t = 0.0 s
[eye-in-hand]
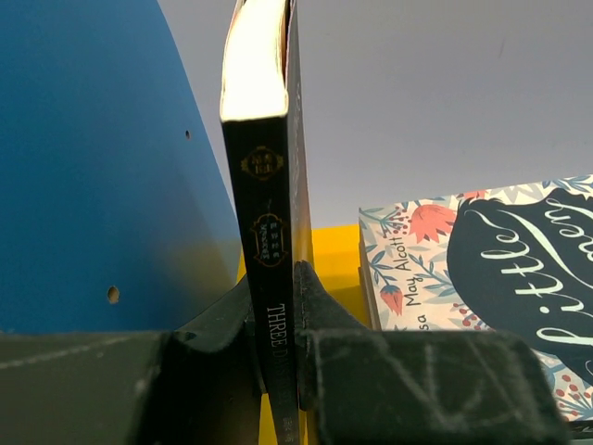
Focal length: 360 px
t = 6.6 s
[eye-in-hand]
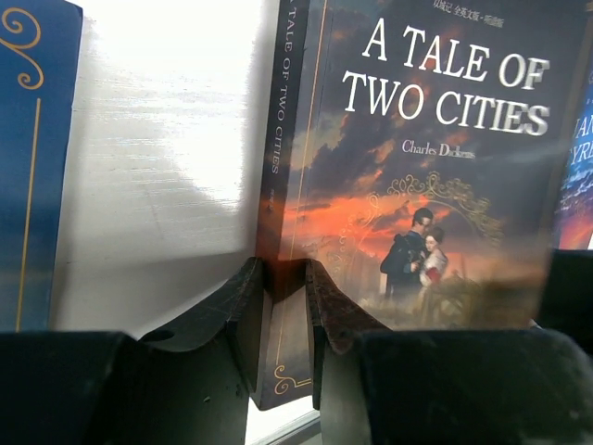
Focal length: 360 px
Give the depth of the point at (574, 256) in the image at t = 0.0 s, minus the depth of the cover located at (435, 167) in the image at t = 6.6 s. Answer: 2.5 cm
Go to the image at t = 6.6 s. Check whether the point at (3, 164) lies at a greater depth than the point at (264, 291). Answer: no
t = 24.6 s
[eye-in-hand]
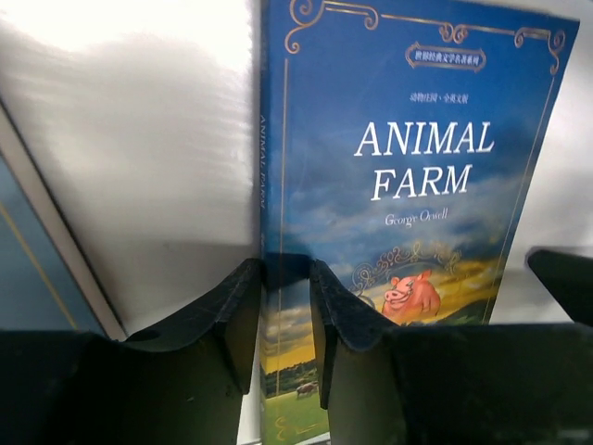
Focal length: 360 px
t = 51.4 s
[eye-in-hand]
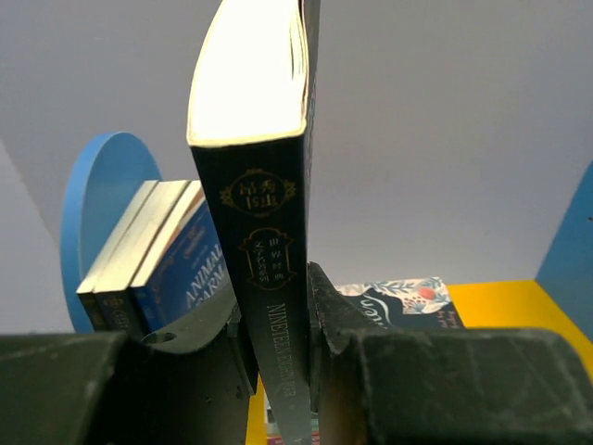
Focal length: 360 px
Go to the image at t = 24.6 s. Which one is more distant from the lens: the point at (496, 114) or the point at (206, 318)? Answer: the point at (496, 114)
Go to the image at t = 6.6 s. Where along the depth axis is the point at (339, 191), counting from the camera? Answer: about 13.8 cm
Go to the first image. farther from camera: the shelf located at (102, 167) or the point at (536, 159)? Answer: the point at (536, 159)
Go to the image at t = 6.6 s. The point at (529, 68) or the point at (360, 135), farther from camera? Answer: the point at (529, 68)
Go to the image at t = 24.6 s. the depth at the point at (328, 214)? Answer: about 14.1 cm
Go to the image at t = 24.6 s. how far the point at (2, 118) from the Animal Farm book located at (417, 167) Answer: about 13.9 cm
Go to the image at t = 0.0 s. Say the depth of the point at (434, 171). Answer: about 57.6 cm
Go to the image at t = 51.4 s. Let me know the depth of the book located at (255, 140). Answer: about 5.5 cm
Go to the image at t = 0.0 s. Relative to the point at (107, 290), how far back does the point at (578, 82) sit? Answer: about 34.7 cm
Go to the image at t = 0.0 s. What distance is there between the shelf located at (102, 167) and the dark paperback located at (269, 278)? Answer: about 9.8 cm
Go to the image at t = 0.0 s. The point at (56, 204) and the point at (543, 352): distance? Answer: about 19.0 cm
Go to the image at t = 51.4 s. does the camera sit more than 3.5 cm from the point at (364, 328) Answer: yes
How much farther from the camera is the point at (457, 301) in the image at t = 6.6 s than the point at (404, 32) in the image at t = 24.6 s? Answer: 6.3 cm
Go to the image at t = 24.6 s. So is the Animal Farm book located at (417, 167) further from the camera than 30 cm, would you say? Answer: no
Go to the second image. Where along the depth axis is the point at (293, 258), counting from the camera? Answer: about 13.9 cm
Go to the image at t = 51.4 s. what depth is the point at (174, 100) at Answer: about 57.2 cm
